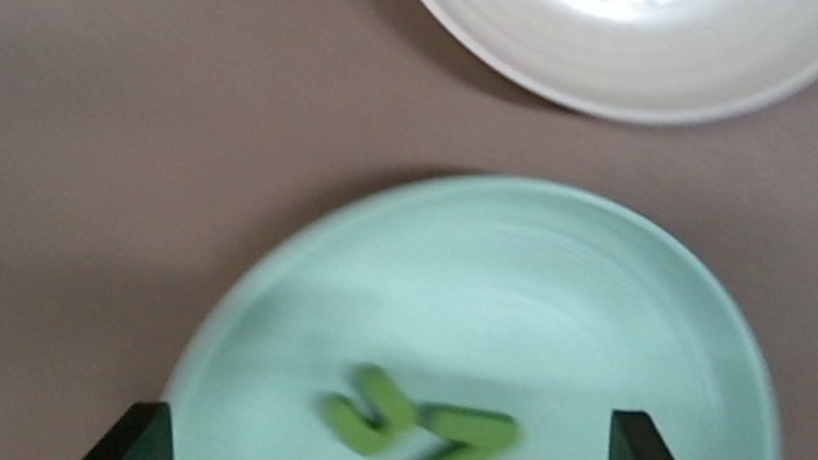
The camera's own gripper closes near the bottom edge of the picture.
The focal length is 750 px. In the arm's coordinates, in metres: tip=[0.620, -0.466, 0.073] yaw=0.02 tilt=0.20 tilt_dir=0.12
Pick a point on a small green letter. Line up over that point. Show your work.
Small green letter: at (391, 414)
Spot straight below the gripper: (361, 344)
Offset right in the image ≈ 0.009 m
Offset up in the image ≈ -0.022 m
Image right, in the arm's axes = (cos(yaw), sin(yaw)) = (cos(0.02), sin(0.02)) = (1.000, 0.020)
Image up, in the arm's axes = (-sin(yaw), cos(yaw)) = (-0.020, 1.000)
Move = offset right × image right + offset up × image up = 0.009 × (1.000, 0.020) + (-0.022) × (-0.020, 1.000) = (0.009, -0.022) m
Goal = tip + move = (0.620, -0.466) + (0.009, -0.022) = (0.629, -0.488) m
Distance to move = √(0.009² + (-0.022)²) = 0.024 m
Lined up before moving (within 0.02 m)? 0.024 ≥ 0.02, so no
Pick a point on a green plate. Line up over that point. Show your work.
Green plate: at (523, 299)
Spot straight below the gripper: (361, 344)
Offset right in the image ≈ 0.053 m
Offset up in the image ≈ 0.012 m
Image right, in the arm's axes = (cos(yaw), sin(yaw)) = (cos(0.02), sin(0.02)) = (1.000, 0.020)
Image up, in the arm's axes = (-sin(yaw), cos(yaw)) = (-0.020, 1.000)
Move = offset right × image right + offset up × image up = 0.053 × (1.000, 0.020) + 0.012 × (-0.020, 1.000) = (0.053, 0.013) m
Goal = tip + move = (0.620, -0.466) + (0.053, 0.013) = (0.673, -0.453) m
Distance to move = √(0.053² + 0.013²) = 0.055 m
Lined up before moving (within 0.02 m)? 0.055 ≥ 0.02, so no
